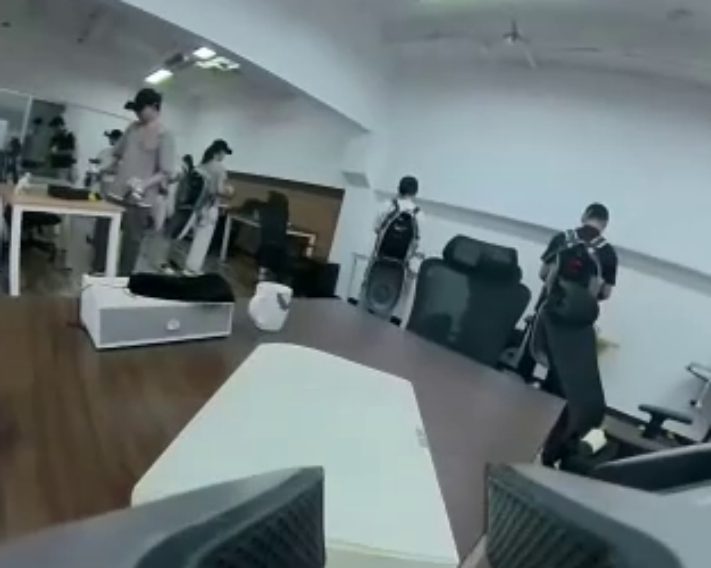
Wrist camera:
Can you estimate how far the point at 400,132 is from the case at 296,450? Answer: 3.82 m
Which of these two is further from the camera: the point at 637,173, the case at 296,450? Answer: the point at 637,173
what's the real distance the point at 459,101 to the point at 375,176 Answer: 1.21 m
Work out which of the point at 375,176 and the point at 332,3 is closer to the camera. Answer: the point at 332,3
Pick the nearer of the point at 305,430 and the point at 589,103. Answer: the point at 305,430
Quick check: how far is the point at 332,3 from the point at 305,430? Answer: 3.81 m
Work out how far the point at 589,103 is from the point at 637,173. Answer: 0.78 m
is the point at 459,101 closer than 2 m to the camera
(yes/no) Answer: no
